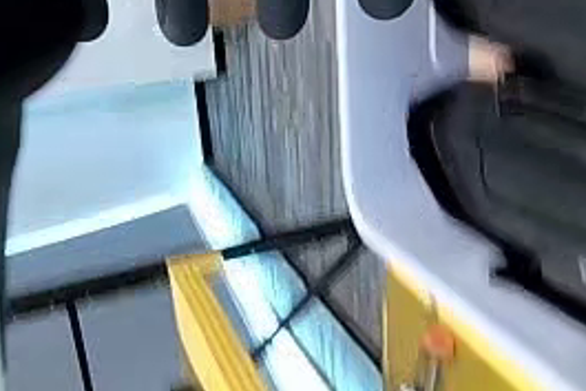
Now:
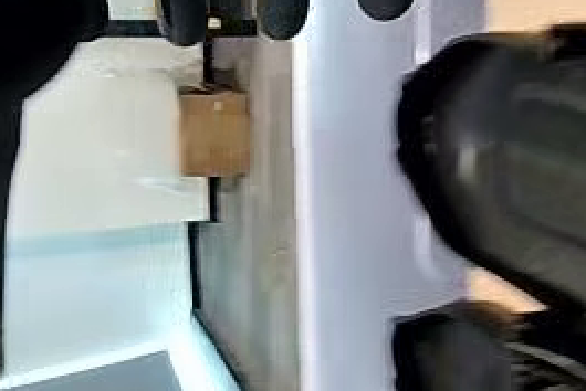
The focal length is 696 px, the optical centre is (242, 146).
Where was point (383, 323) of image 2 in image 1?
[402, 108]
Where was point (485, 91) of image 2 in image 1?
out of view
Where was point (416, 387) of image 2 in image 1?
[424, 146]
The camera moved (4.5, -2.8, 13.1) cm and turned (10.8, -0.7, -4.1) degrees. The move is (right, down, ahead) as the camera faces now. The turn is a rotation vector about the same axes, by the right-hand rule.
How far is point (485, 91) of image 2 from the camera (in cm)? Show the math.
Match in image 1: out of view, so can't triangulate
Estimated depth ≈ 34.1 cm
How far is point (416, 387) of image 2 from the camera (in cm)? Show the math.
Match in image 1: (424, 146)
Lens distortion: small
Corrected for the turn = (424, 146) rotated by (-10.8, 0.7, 4.1) degrees = (432, 293)
Parallax in y = 293 - 387 = -94 px
Pixels from centre = 293 - 146 = 147 px
Depth = (focal length × move down - pixels from centre × move ahead) / parallax = (696 × (-2.8) - 147 × 13.1) / (-94) = (-1948.8 - 1925.7) / (-94) = -3874.5 / (-94) = 41.2 cm
